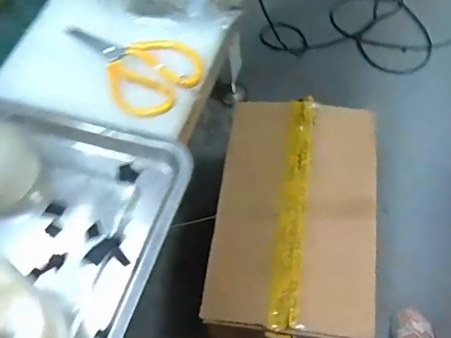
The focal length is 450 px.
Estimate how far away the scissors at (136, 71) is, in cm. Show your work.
Edges: (68, 34), (198, 53)
Physical span across the view ≈ 15.6 cm
Span in the image = √((198 − 68)² + (53 − 34)²) = 131 px
Depth = focal length × physical span ÷ span in the image = 450 × 15.6 ÷ 131 = 53.6 cm
